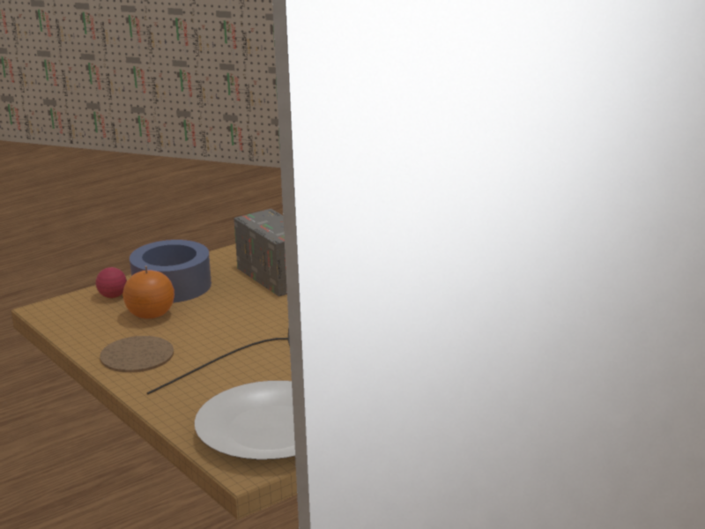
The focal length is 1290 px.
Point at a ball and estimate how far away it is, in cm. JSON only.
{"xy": [110, 282], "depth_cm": 176.1}
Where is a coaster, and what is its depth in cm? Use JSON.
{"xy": [137, 353], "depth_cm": 162.4}
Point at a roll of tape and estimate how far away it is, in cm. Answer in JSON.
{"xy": [176, 265], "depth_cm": 176.4}
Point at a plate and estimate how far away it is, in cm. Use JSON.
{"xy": [250, 420], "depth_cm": 146.6}
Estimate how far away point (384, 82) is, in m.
1.082
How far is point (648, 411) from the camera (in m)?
1.465
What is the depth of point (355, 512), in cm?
122.5
